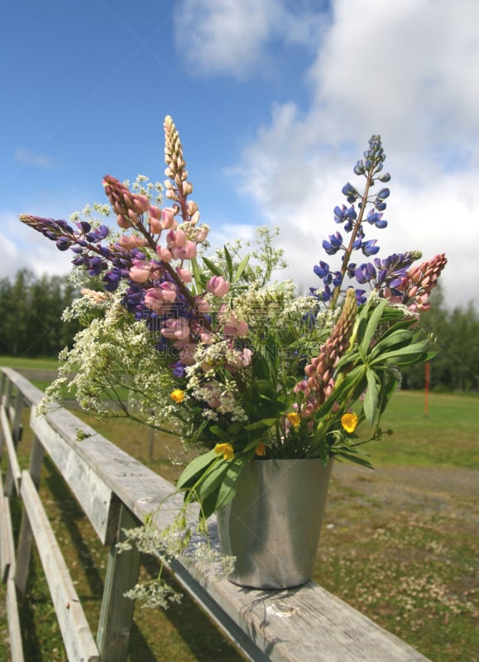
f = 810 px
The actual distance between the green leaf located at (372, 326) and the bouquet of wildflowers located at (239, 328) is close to 7 inches.
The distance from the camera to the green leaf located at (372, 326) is 43 inches.
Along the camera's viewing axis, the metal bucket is 45 inches out.
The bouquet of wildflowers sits 43 inches from the camera.
